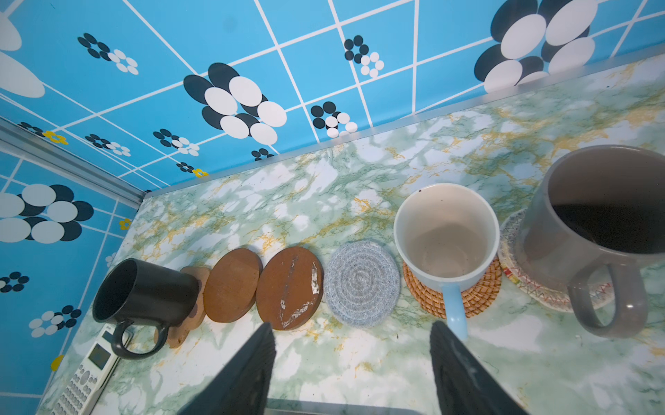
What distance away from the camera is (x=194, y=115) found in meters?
0.461

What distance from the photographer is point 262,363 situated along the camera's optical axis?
0.256ft

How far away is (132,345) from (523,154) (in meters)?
0.685

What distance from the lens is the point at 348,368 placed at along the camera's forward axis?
271 millimetres

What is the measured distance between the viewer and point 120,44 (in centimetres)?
35.9

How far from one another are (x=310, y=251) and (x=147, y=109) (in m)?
0.421

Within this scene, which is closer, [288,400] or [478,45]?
[288,400]

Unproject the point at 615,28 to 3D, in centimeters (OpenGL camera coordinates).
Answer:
(36.8, 22.7, -32.2)

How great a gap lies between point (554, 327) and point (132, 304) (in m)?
0.498

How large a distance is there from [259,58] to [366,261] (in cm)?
34.1

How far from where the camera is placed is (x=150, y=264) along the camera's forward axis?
0.352 meters

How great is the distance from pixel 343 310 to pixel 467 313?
0.143m

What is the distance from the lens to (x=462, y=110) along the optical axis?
0.382 metres

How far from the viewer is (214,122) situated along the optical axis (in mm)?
472

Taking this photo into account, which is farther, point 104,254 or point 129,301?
point 104,254

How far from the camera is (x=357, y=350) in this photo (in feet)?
0.905

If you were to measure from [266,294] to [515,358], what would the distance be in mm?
306

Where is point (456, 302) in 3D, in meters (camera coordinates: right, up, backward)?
(0.080, -0.072, -0.176)

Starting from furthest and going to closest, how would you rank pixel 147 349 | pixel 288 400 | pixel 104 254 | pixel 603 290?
pixel 104 254, pixel 147 349, pixel 288 400, pixel 603 290

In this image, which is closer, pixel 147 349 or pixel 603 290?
pixel 603 290

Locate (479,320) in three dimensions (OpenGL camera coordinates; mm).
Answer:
(136, -119, -247)

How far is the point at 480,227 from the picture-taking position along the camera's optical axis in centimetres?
21.3

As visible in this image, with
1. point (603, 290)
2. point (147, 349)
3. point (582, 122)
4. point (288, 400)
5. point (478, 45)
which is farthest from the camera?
point (147, 349)
